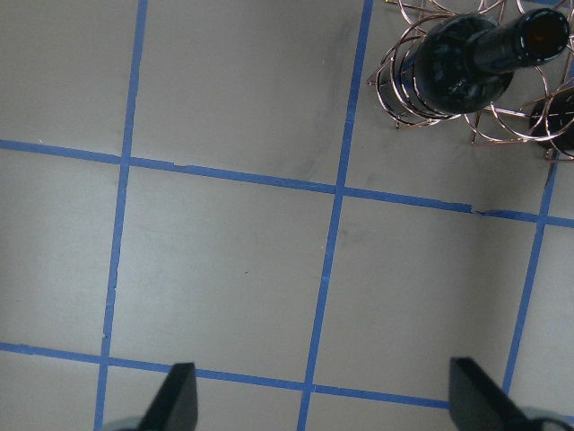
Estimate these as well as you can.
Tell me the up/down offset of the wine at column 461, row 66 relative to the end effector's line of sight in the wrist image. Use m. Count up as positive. +0.149
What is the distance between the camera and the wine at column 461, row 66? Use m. 0.285
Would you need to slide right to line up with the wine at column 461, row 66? yes
